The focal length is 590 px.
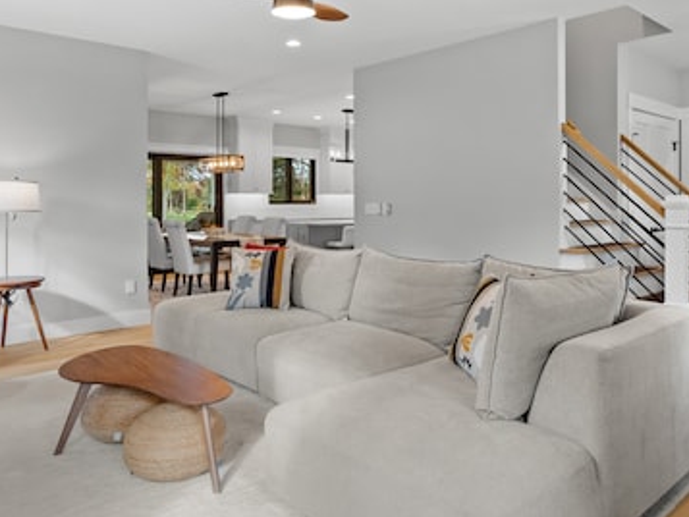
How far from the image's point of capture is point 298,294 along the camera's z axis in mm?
4001

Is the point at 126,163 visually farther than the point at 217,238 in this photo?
No

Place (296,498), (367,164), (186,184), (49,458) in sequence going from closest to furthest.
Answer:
(296,498) < (49,458) < (367,164) < (186,184)

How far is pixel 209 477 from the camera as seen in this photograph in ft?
8.49

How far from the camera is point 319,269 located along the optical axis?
3912mm

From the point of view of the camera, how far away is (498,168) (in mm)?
4994

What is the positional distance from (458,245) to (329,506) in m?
3.65

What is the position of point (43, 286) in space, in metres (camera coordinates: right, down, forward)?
(-2.54, 0.22, 5.07)

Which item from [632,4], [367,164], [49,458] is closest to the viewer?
[49,458]

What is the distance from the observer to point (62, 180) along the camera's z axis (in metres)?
5.09

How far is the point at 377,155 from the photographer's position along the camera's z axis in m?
6.12

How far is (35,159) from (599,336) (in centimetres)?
463

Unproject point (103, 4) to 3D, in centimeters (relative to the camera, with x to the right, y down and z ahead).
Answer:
(-174, -184, 414)

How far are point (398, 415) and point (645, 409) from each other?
0.87 meters

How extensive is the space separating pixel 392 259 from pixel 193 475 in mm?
1579

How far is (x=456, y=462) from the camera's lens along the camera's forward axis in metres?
1.79

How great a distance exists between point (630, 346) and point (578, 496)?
0.55m

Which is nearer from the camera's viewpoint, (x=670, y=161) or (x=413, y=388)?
(x=413, y=388)

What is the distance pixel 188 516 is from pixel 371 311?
1.53m

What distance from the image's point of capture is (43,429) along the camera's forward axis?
124 inches

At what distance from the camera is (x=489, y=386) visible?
2.05m

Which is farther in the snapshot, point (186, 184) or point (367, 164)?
point (186, 184)

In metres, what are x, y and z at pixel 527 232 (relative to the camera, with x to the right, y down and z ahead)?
(1.52, -0.23, 4.85)
